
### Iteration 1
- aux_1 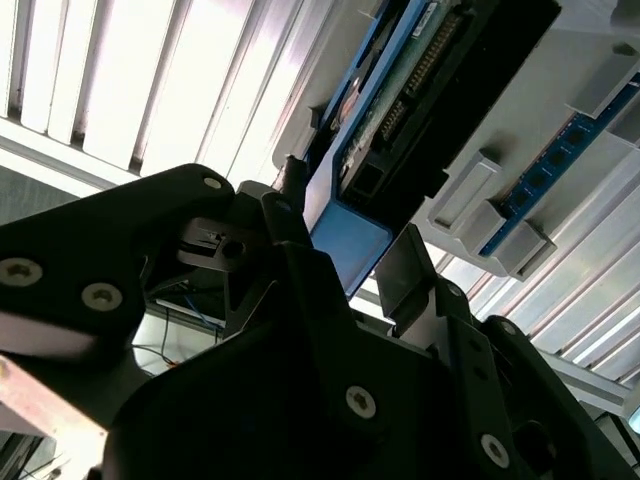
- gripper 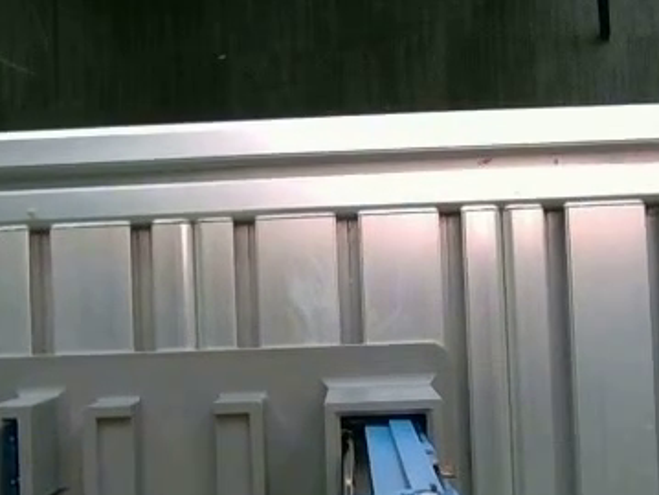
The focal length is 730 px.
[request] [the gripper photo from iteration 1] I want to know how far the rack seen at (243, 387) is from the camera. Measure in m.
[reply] 0.270 m

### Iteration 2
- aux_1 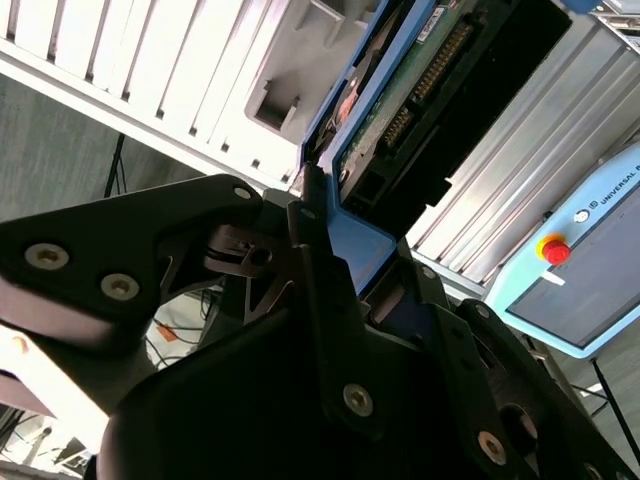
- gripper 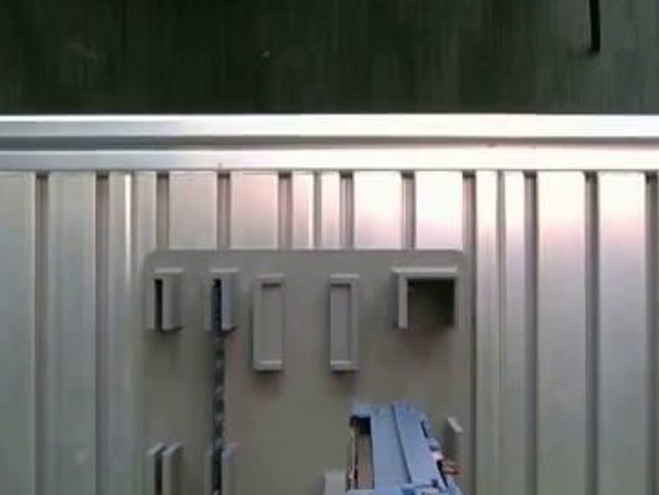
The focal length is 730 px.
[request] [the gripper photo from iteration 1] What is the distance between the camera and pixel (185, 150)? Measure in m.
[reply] 0.282 m
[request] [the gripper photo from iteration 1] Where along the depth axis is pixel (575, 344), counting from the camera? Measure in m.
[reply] 0.274 m
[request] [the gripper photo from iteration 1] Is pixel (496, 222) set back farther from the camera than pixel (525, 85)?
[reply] nope
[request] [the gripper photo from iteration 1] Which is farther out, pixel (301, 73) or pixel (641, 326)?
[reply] pixel (301, 73)
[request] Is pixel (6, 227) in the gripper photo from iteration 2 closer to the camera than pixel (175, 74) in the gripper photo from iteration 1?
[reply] yep
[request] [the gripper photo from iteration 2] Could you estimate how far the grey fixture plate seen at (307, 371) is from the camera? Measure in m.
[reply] 0.457 m
